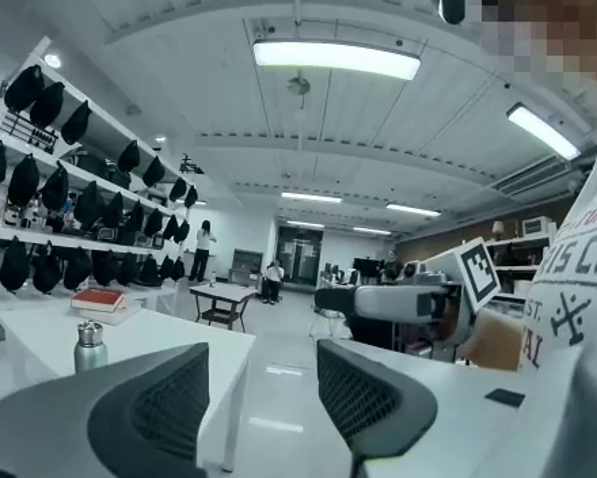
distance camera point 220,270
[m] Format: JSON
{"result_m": 4.53}

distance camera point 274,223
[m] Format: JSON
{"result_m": 4.82}

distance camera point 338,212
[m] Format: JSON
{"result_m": 4.95}

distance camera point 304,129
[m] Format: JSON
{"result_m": 2.56}

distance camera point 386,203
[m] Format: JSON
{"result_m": 4.62}

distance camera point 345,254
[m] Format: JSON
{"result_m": 5.21}

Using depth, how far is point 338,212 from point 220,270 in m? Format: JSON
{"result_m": 3.14}

